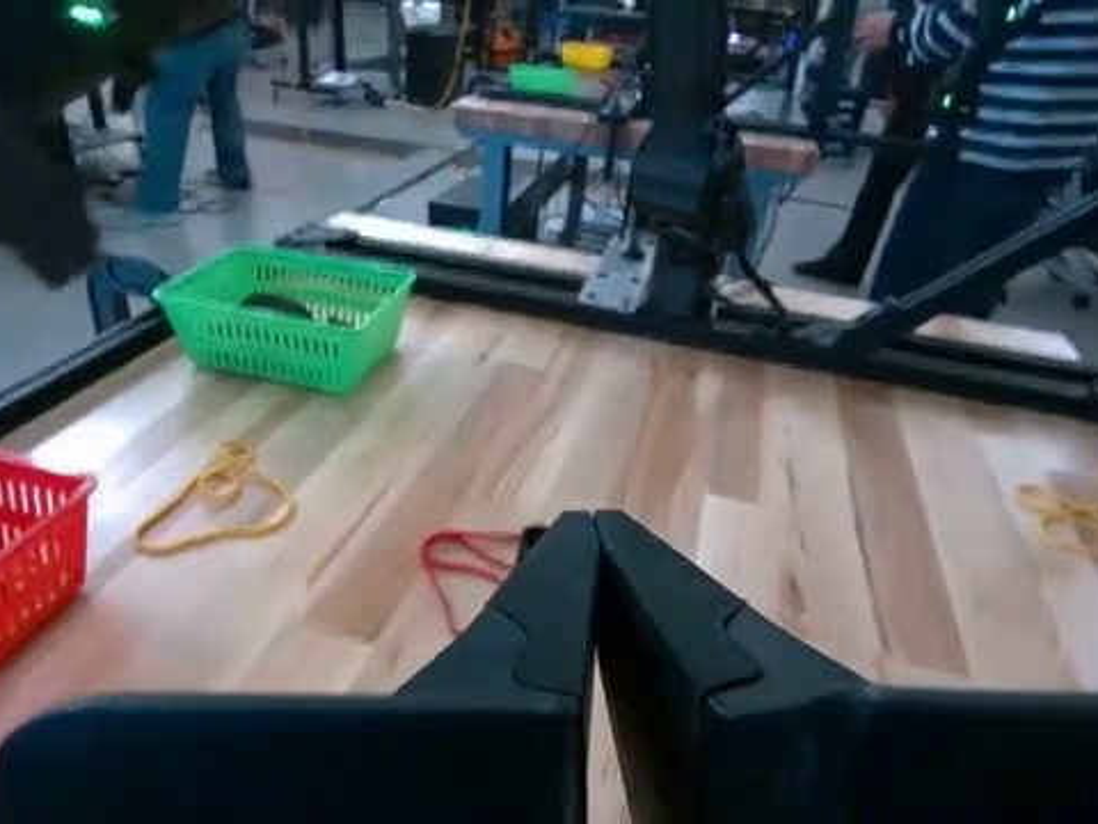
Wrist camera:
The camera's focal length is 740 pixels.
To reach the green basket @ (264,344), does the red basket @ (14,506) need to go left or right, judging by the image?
right
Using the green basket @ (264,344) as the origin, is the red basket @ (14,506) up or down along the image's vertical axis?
down
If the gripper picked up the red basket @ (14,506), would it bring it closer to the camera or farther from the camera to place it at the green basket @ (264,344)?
farther
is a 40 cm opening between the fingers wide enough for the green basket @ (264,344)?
yes
